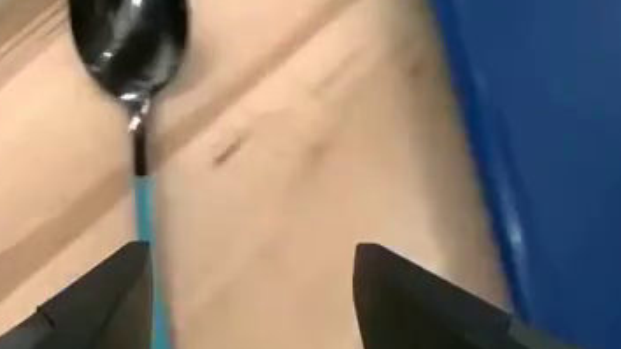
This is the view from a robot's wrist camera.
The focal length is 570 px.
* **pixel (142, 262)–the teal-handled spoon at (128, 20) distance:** 11.9 cm
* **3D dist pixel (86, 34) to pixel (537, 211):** 16.1 cm
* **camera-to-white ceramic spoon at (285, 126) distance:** no white ceramic spoon in this image
